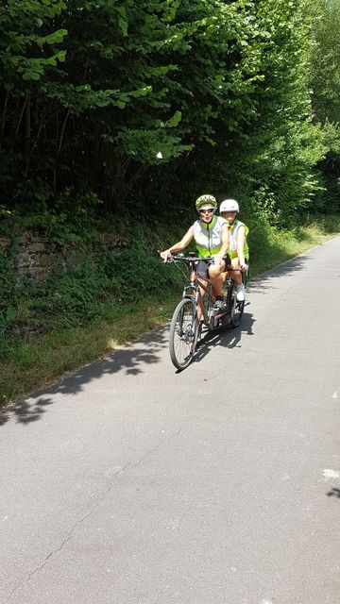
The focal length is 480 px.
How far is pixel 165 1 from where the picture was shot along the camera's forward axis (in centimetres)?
668

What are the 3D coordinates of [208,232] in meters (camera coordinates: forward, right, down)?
(6.21, 0.50, -0.90)

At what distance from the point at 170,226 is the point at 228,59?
363cm

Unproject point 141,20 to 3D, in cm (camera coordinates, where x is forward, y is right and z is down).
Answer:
(648, -39, -382)

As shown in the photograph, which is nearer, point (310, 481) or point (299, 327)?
point (310, 481)

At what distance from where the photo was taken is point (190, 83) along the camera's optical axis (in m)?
8.27

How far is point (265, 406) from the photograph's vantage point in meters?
4.38

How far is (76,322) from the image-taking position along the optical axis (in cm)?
675

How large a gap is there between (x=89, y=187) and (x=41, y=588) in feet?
23.9

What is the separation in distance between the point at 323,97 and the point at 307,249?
17084 millimetres

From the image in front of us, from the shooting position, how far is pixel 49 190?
752cm

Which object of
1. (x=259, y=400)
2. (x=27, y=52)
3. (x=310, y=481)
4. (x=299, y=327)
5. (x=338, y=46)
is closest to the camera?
(x=310, y=481)

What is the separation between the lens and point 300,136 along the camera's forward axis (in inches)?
819

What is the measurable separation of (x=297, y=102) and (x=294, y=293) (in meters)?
5.64

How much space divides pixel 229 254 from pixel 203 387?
2.66m

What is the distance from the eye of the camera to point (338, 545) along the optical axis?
2.58 m

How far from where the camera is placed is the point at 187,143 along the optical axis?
1023 centimetres

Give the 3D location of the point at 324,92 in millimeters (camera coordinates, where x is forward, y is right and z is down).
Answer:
(32469, 10470, -14184)

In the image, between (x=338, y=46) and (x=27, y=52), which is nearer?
(x=27, y=52)

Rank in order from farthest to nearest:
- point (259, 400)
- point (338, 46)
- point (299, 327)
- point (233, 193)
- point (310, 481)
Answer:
point (338, 46), point (233, 193), point (299, 327), point (259, 400), point (310, 481)

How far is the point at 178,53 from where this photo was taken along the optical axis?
793cm

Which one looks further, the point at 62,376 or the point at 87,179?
the point at 87,179

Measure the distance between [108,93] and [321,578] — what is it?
5.67 m
